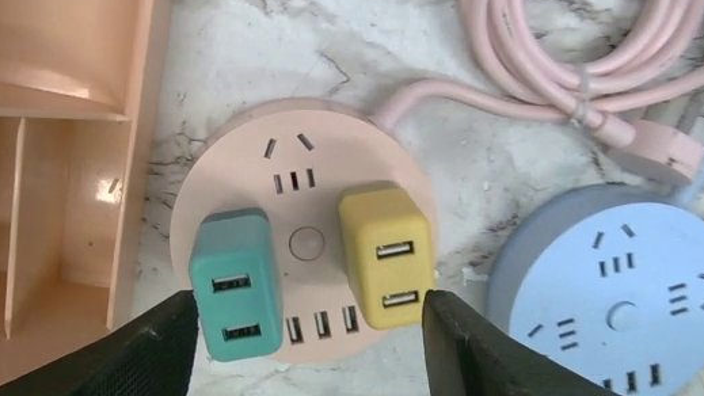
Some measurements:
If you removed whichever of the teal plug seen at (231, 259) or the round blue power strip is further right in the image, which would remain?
the teal plug
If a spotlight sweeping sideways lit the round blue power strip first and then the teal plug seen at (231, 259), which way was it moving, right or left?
left
